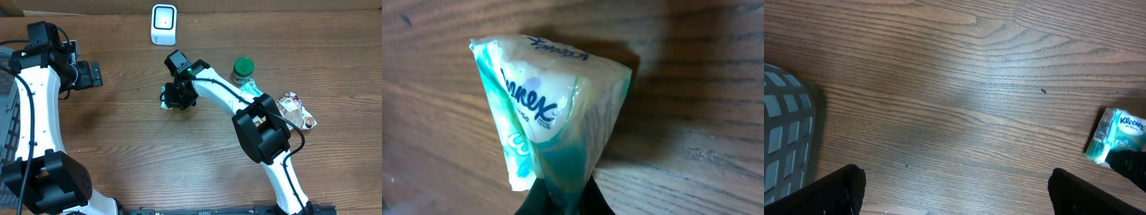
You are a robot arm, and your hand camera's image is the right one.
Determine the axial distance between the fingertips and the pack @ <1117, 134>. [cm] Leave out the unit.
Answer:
14.0
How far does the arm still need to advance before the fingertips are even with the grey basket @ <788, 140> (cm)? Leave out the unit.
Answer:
8.0
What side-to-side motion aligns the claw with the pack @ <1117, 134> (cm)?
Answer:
right by 21.3
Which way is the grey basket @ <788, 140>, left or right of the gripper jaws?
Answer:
left
